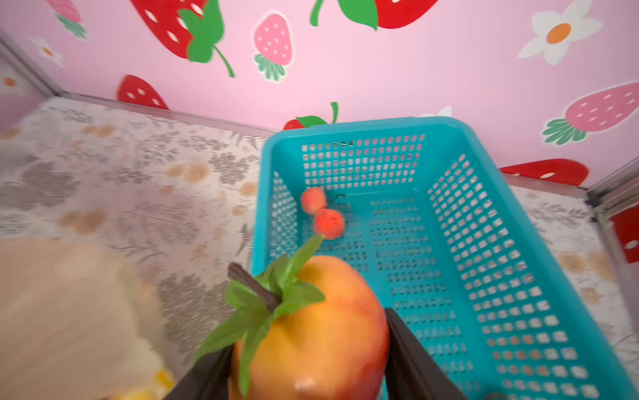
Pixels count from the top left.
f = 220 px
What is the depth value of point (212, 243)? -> 32.9 cm.
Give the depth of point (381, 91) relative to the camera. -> 34.8 cm.
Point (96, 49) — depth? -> 45.6 cm.
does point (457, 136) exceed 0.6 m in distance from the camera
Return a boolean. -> False
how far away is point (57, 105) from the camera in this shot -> 53.2 cm.
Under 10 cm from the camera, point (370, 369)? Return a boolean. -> True
